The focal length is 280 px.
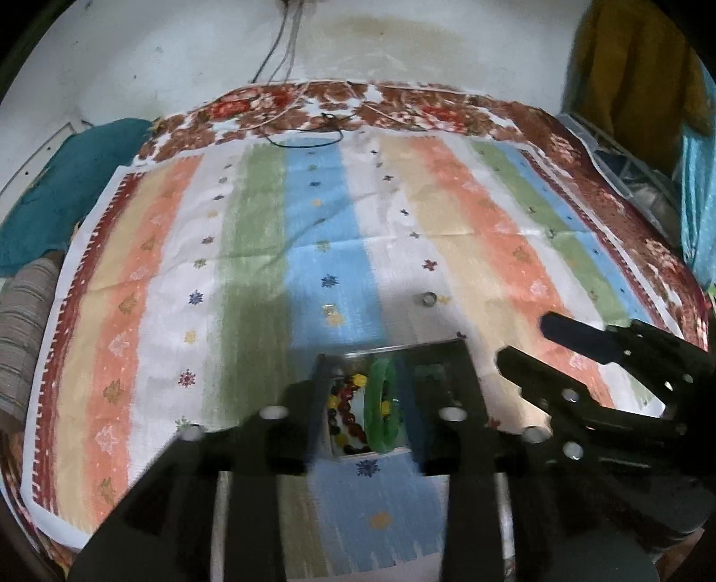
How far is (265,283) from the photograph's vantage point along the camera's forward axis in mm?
348

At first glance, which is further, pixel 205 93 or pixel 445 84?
pixel 445 84

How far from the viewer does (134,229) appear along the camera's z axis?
15.48 inches

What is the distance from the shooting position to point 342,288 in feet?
1.16

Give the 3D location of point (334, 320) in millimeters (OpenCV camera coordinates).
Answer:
(-33, 30, 327)

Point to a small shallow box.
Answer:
(394, 352)

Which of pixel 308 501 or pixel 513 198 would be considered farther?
pixel 513 198

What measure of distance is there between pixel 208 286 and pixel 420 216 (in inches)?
13.68

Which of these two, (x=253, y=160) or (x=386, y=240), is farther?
(x=253, y=160)

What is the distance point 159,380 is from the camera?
25.1 centimetres

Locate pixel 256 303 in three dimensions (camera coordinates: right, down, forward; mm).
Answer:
(-134, 10, 329)

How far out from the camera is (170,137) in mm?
577

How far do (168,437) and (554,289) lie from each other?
585mm

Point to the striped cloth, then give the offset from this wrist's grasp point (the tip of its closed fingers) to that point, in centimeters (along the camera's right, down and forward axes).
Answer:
(313, 224), offset (-7.6, -14.6, 28.6)

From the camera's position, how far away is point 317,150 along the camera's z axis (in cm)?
55.7

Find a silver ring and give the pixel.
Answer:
(428, 299)

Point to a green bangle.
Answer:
(374, 403)

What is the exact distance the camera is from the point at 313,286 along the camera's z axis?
35.3 centimetres

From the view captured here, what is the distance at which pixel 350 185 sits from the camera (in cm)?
48.5

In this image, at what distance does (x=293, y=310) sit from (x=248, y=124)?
0.63 m

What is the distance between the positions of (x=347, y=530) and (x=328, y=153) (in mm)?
648
